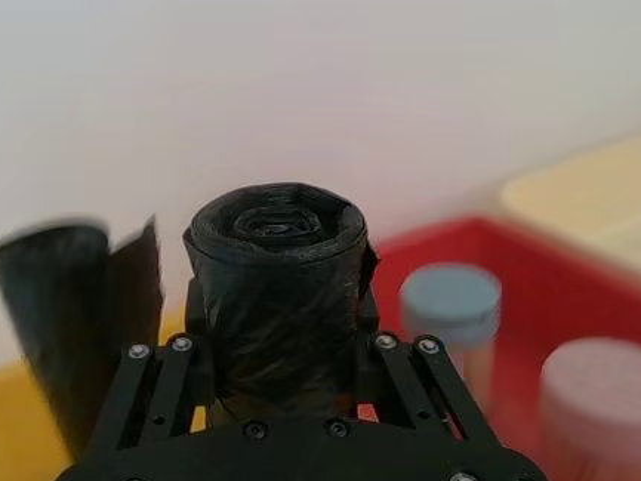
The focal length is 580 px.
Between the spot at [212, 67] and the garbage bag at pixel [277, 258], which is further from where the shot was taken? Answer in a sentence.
Looking at the garbage bag at pixel [277, 258] and the spot at [212, 67], the one further back is the spot at [212, 67].
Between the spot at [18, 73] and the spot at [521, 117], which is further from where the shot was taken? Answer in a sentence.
Looking at the spot at [521, 117] and the spot at [18, 73], the one further back is the spot at [521, 117].
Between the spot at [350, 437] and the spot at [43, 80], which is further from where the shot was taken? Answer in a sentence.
Looking at the spot at [43, 80] and the spot at [350, 437], the one further back is the spot at [43, 80].
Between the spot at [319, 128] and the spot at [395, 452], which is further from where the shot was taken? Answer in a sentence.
Looking at the spot at [395, 452] and the spot at [319, 128], the one further back is the spot at [319, 128].
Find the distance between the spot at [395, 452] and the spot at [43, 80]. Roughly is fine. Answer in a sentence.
The estimated distance from the spot at [43, 80] to the spot at [395, 452] is 27 cm.
